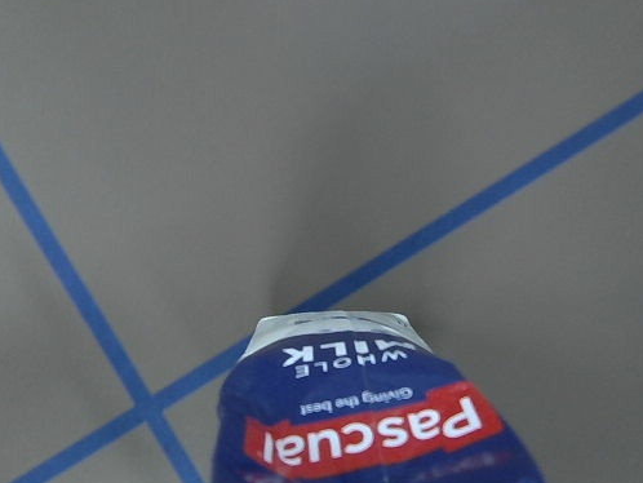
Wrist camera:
3D dist the point at (367, 113) to the point at (151, 172): 11.8 cm
3D dist the point at (357, 155) to the point at (119, 315): 15.1 cm
3D dist the point at (483, 348) to the point at (375, 473): 17.9 cm
more remote of the point at (119, 315) and the point at (375, 473): The point at (119, 315)
the point at (483, 348) depth from viewpoint: 31.9 cm
the point at (151, 172) z-depth: 31.5 cm
the point at (367, 113) depth value: 31.7 cm
